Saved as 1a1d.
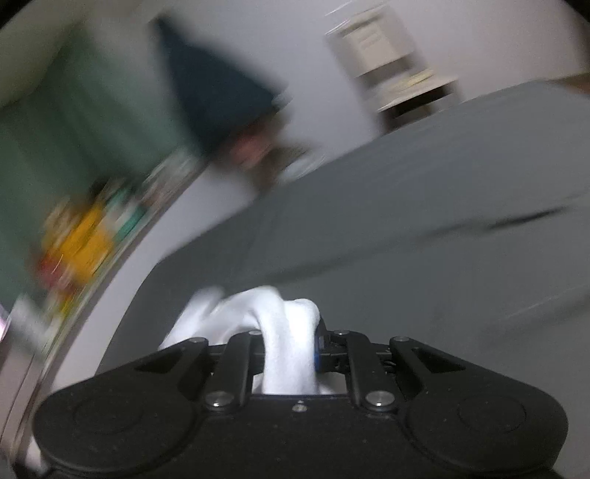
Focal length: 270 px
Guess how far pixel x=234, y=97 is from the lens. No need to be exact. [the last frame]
Roughly 1.3 metres.
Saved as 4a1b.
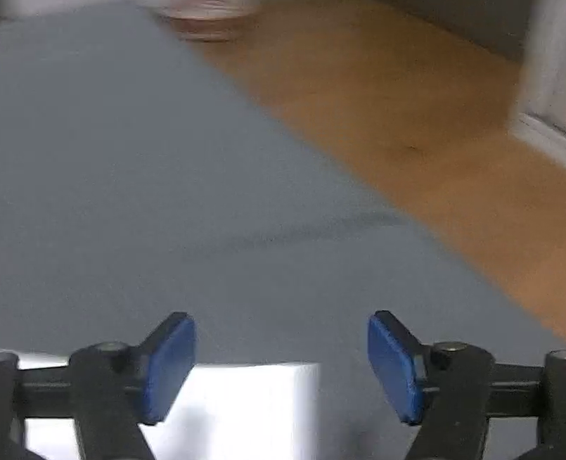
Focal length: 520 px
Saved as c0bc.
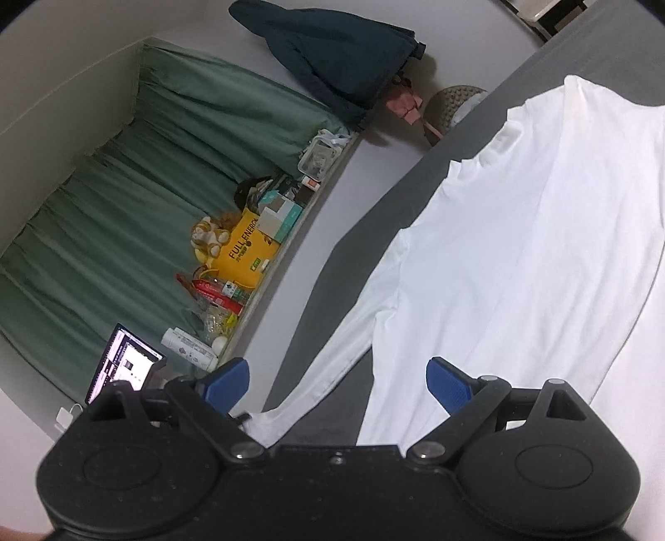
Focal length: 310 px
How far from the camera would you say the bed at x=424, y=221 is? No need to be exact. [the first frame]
Looks like 0.3 metres.
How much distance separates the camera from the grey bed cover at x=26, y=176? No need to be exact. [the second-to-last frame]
It's about 0.3 metres away.
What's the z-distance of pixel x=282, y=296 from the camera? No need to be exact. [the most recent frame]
0.9 metres from the camera.
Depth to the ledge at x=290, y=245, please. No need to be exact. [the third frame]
1.0 metres, roughly.
